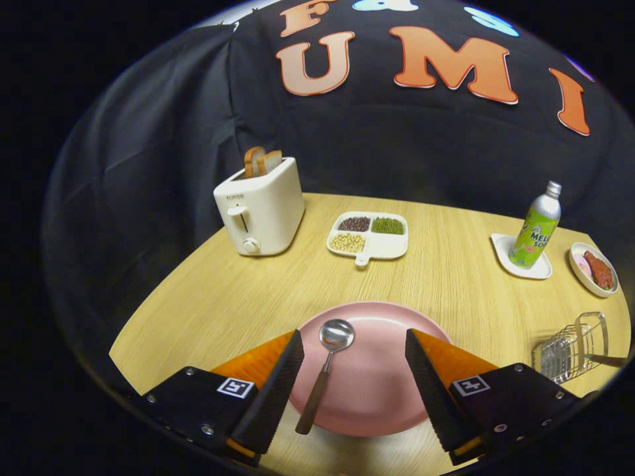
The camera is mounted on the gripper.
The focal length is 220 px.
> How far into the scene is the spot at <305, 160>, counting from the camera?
78.8 cm
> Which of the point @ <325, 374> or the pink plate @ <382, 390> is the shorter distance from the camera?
the pink plate
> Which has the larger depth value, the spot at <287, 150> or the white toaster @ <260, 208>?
the spot at <287, 150>
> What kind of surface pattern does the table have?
The table has a light wood grain pattern.
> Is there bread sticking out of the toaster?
Yes, there is.
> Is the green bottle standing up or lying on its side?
Standing upright
